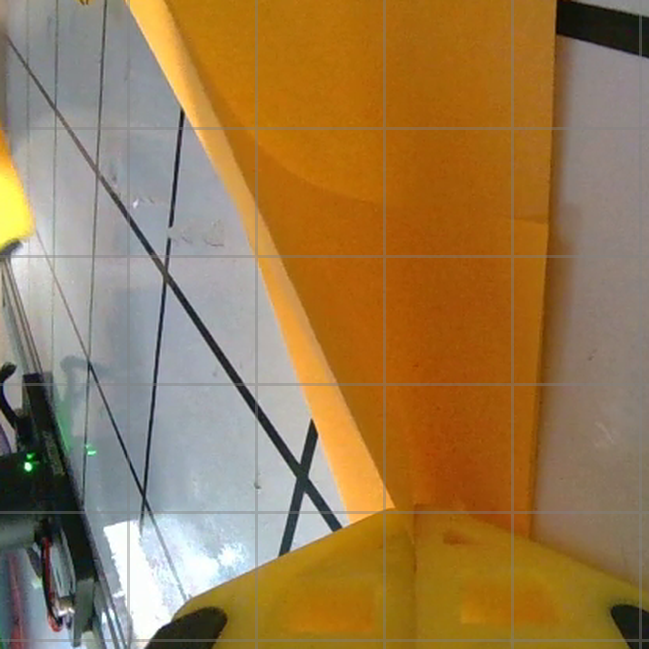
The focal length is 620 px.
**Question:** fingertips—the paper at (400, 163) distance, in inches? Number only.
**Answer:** 2.2

